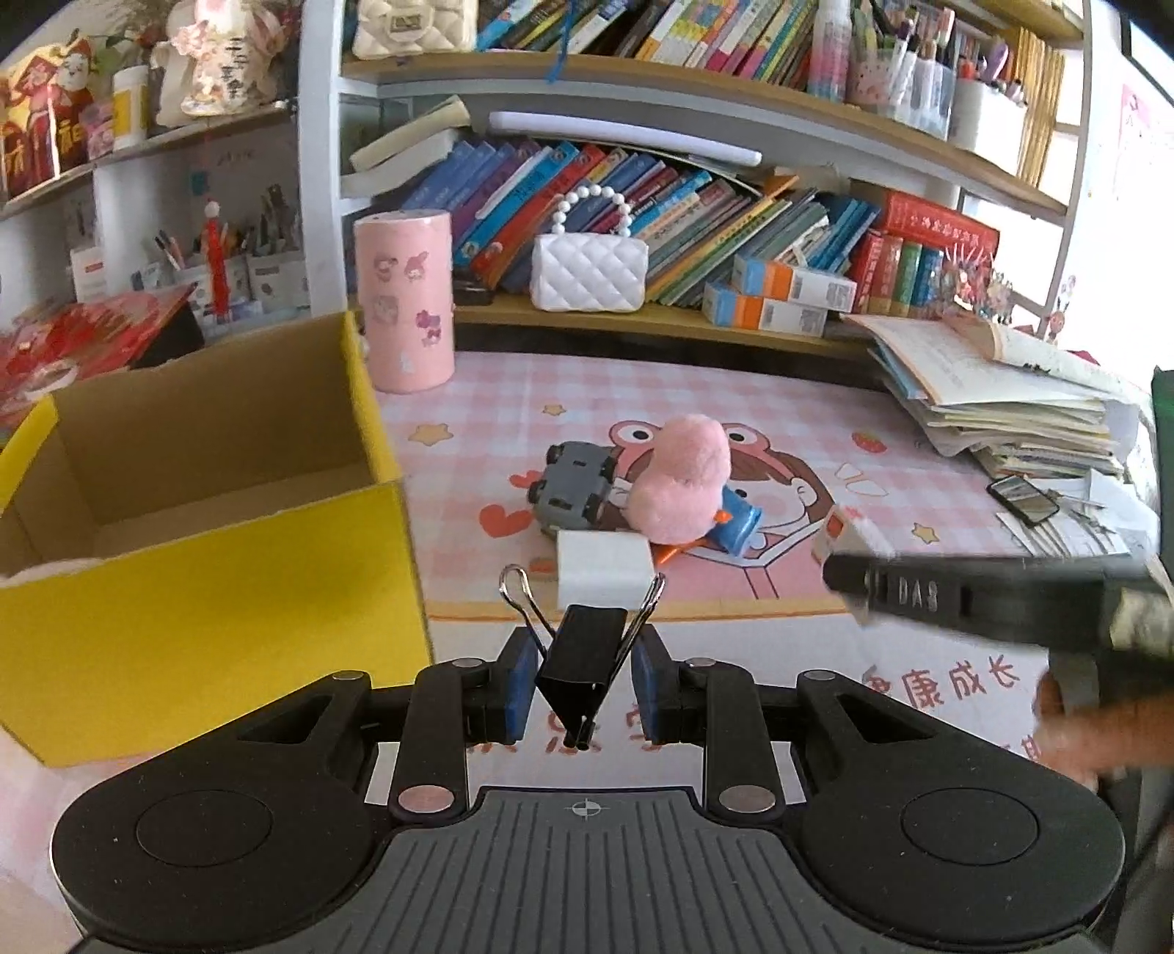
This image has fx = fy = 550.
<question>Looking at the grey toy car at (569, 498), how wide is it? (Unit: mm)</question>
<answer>41 millimetres.</answer>
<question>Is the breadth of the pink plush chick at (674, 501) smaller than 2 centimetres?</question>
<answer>No.</answer>
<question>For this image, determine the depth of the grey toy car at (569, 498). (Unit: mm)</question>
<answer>312 millimetres.</answer>
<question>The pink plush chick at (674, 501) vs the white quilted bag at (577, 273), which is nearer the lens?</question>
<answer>The pink plush chick.</answer>
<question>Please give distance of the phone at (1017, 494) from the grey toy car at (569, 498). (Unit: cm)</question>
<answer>45.2 centimetres.</answer>
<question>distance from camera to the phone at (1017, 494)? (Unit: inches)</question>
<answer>16.7 inches.</answer>
